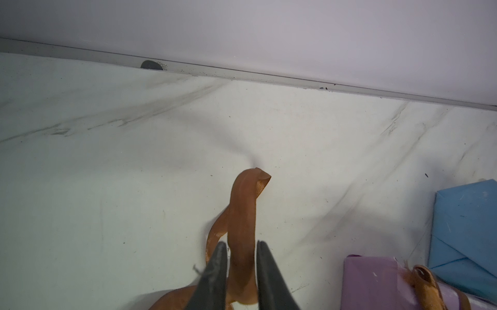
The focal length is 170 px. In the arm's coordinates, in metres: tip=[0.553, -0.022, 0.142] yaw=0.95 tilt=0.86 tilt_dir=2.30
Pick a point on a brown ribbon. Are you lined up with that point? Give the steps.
Brown ribbon: pixel (242, 263)
Where the gripper would land if lowered vertically: (244, 251)
Offset right in the image ~ -0.004 m
Offset up in the image ~ -0.003 m
Image right, in the arm's axes = (cos(yaw), sin(yaw)) = (cos(0.95), sin(0.95)) = (0.582, 0.813)
Image up, in the arm's axes = (-sin(yaw), cos(yaw)) = (-0.813, 0.582)
Move = offset right * image right + offset up * image up = -0.004 * (0.582, 0.813) + (-0.003) * (-0.813, 0.582) = (0.000, -0.005) m
Target = tip + move = (0.553, -0.022) + (0.000, -0.005) = (0.553, -0.027) m
Distance to move = sqrt(0.000**2 + (-0.005)**2) = 0.005 m
Lined up (within 0.02 m)? 0.005 < 0.02, so yes
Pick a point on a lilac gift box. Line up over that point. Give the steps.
Lilac gift box: pixel (375, 288)
Where the gripper would land if lowered vertically: (244, 251)
Offset right in the image ~ 0.154 m
Offset up in the image ~ -0.044 m
Image right, in the arm's axes = (cos(yaw), sin(yaw)) = (cos(0.95), sin(0.95)) = (0.582, 0.813)
Image up, in the arm's axes = (-sin(yaw), cos(yaw)) = (-0.813, 0.582)
Move = offset right * image right + offset up * image up = 0.154 * (0.582, 0.813) + (-0.044) * (-0.813, 0.582) = (0.125, 0.100) m
Target = tip + move = (0.553, -0.022) + (0.125, 0.100) = (0.678, 0.078) m
Distance to move = sqrt(0.125**2 + 0.100**2) = 0.160 m
Lined up before moving (within 0.02 m)? 0.160 >= 0.02, so no
